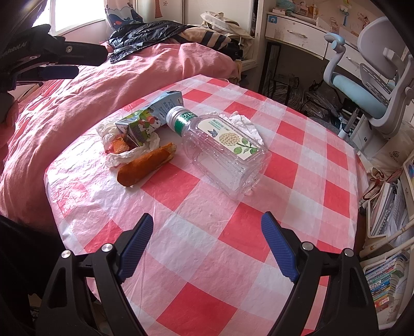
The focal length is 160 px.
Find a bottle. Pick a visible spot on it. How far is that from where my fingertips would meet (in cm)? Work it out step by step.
Where the fingertips would meet: pixel (208, 217), depth ≈ 12.9 cm
Bottle: pixel (222, 153), depth ≈ 15.7 cm
Forward = object depth - fingertip depth = 15.7 - 12.9 = 2.8 cm
Right of the fingertips ≈ 1.5 cm
Down from the fingertips ≈ -5.7 cm
Total distance = √(forward² + right² + down²) = √(2.8² + 1.5² + (-5.7)²) = 6.5 cm
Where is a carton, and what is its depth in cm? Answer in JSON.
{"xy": [150, 119], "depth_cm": 21.6}
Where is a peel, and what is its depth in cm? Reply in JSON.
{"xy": [146, 164], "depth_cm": 19.3}
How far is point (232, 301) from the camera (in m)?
0.114
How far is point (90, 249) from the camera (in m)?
0.131
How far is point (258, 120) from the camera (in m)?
0.291
